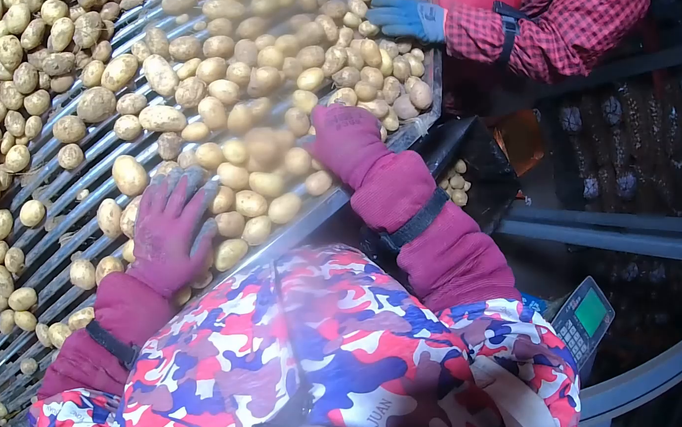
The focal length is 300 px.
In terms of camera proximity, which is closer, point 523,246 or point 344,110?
point 344,110

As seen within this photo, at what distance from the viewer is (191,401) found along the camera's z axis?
5.71 inches

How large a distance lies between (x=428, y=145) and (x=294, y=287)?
496 mm

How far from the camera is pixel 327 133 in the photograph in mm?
387

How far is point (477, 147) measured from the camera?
0.791 metres

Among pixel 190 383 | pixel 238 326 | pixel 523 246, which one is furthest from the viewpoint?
pixel 523 246

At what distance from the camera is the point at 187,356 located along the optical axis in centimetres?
18.6

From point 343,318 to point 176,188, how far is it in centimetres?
27.0

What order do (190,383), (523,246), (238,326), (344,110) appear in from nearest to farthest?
1. (190,383)
2. (238,326)
3. (344,110)
4. (523,246)

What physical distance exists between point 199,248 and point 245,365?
21.3 centimetres

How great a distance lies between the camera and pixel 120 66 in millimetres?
317

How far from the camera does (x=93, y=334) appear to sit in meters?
0.250

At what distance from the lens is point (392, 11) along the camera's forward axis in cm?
47.7

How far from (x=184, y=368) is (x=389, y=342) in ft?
0.455

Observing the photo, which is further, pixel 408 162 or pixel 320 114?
pixel 320 114

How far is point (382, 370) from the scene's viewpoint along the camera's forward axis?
0.488 ft

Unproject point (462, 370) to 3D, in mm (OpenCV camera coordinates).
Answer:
(78, 97, 160)

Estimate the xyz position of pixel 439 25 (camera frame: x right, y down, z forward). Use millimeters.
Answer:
(200, -340, 470)

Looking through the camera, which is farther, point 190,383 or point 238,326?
point 238,326

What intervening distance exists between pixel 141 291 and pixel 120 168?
0.172 m

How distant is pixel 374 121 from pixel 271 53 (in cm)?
19.6

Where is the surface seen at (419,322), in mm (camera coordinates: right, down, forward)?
(54, 72, 188)

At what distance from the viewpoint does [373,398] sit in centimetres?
13.2
